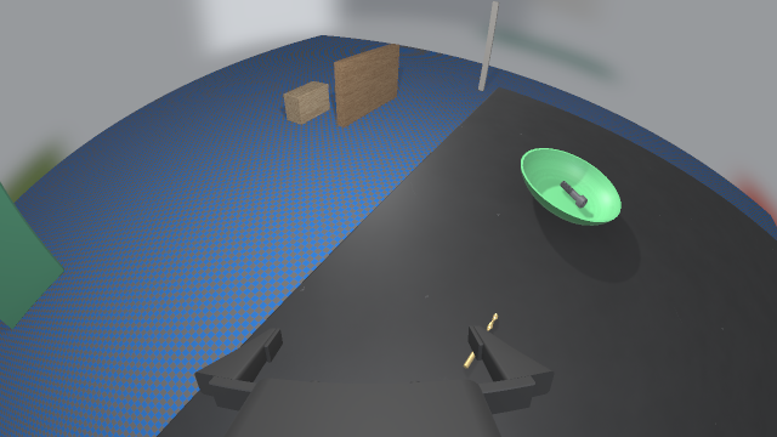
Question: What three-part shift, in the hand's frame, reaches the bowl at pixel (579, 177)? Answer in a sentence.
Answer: To touch the bowl, the robot must shift its gripper 10.9 inches to the right, 3.7 inches up and 9.0 inches forward.

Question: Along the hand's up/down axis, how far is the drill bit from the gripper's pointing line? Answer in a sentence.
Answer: Seen from the wrist camera, the drill bit sits off the gripper axis vertically, at 1.9 inches down.

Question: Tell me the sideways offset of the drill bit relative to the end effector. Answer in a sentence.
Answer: The side offset from the fingertips to the drill bit works out to 2.8 inches to the right.

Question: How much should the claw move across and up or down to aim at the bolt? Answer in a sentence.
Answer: Aiming the tool tip at the bolt without moving forward requires 9.6 inches to the right and 2.7 inches up.

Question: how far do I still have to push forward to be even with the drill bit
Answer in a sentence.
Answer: In the gripper's forward direction, the gap from the tips to the drill bit measures 2.1 inches.

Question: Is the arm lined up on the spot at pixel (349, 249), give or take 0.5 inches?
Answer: No.

